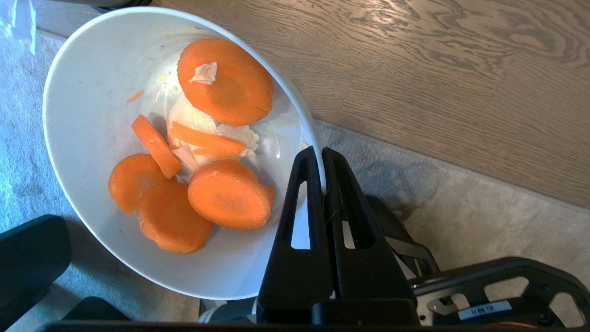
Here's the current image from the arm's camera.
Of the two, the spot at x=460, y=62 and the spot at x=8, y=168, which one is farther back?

The spot at x=8, y=168

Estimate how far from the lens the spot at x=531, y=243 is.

Around 78.2 centimeters

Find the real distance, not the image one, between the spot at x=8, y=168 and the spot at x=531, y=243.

Around 157.6 centimeters

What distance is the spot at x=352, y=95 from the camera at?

Around 69.0 centimeters

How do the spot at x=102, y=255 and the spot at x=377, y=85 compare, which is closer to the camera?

The spot at x=377, y=85

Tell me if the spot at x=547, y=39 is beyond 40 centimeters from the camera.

Yep

